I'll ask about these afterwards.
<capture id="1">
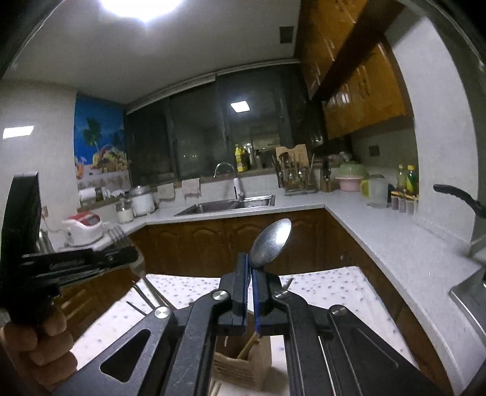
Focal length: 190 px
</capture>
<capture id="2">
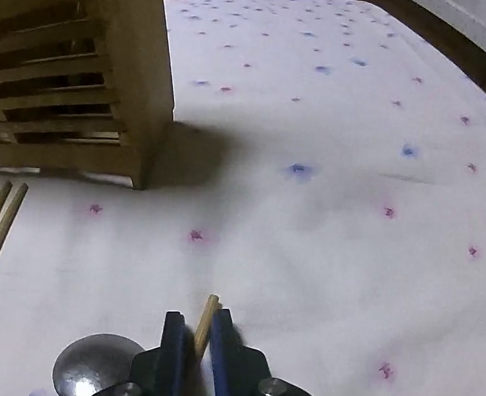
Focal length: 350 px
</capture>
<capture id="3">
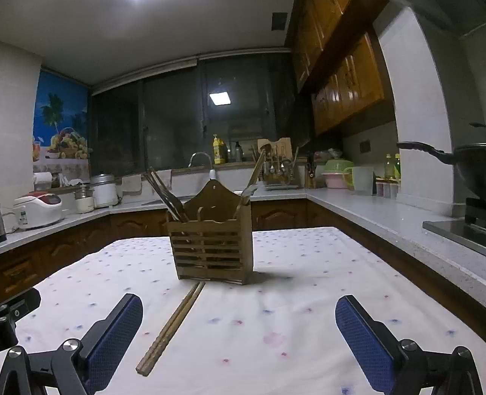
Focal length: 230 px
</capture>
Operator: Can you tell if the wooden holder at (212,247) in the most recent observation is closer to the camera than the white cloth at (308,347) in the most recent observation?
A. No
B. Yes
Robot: A.
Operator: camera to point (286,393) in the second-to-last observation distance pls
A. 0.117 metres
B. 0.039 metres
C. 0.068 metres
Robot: C.
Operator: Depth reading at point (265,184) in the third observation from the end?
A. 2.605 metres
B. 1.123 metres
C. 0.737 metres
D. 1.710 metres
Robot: D.
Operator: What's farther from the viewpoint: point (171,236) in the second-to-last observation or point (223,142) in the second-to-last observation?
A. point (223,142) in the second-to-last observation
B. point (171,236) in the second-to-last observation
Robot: A.
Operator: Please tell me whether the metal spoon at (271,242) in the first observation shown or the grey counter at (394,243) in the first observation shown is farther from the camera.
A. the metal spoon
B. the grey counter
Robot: B.
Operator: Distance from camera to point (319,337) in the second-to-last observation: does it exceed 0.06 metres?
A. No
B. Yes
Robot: B.
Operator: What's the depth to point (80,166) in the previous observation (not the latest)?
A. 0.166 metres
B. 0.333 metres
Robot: A.
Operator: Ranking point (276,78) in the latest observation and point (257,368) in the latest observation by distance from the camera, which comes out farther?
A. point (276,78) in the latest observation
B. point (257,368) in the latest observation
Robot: A.
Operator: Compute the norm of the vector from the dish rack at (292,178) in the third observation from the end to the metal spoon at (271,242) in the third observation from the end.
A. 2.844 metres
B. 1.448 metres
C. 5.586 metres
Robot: B.
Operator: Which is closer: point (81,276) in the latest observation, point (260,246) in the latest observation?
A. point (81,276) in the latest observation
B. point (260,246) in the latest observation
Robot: A.
